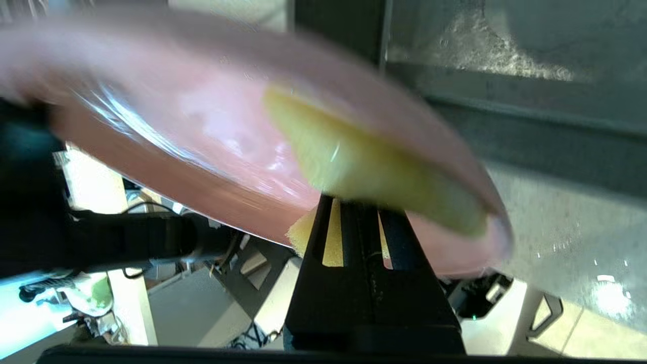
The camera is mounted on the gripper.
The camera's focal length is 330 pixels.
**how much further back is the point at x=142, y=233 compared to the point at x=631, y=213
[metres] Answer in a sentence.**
The gap is 0.237 m.

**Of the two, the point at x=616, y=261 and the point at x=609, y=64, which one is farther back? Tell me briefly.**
The point at x=609, y=64.

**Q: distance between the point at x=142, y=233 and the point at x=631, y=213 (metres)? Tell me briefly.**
About 0.551 m apart.

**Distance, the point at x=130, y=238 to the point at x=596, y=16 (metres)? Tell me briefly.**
About 0.673 m, straight-line.

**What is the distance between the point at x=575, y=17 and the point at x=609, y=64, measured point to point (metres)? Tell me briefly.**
About 0.071 m apart.

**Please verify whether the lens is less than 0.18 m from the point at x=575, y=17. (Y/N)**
N.

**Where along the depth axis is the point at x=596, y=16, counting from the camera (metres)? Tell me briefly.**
Depth: 0.392 m.

